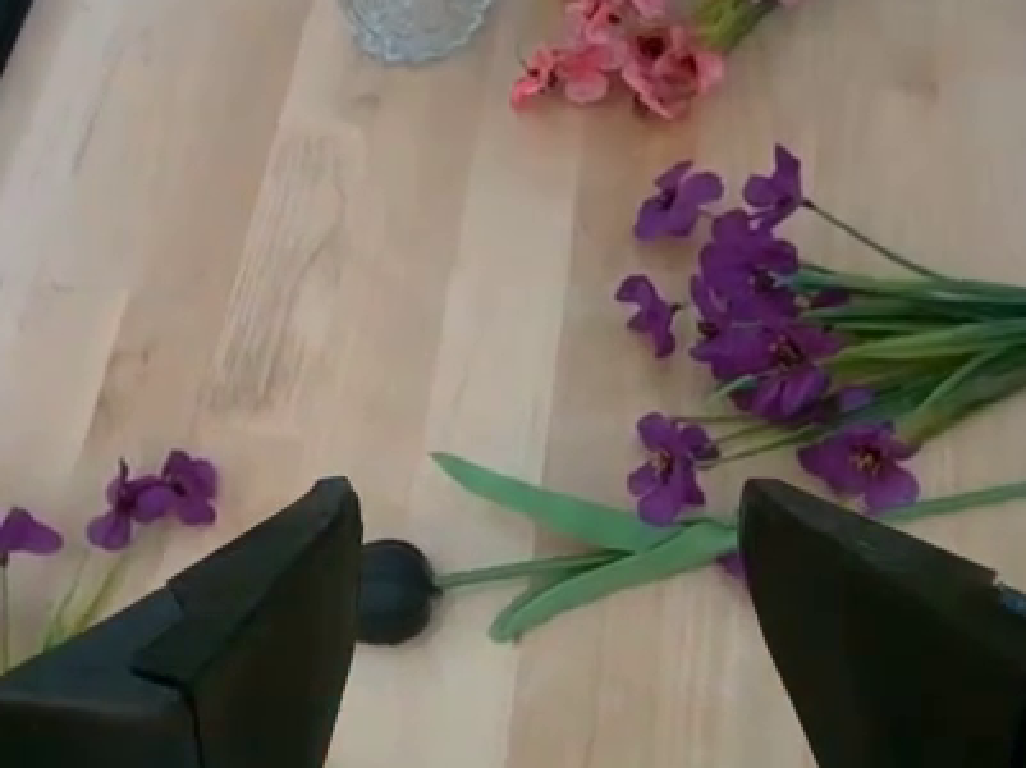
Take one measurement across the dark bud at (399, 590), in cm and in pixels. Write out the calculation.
Actual size ≈ 3.3 cm
Edge pixels: (399, 541), (399, 641)
Apparent size = 641 - 541 = 100 px
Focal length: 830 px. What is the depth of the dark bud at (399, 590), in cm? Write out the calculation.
Distance from the camera = focal length · actual size / apparent size = 830 · 3.3 / 100 = 27.4 cm
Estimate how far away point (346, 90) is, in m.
0.380
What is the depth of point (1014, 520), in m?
0.273
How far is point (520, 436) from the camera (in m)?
0.310
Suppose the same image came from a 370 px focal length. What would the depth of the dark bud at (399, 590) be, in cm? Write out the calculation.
Distance from the camera = focal length · actual size / apparent size = 370 · 3.3 / 100 = 12.2 cm
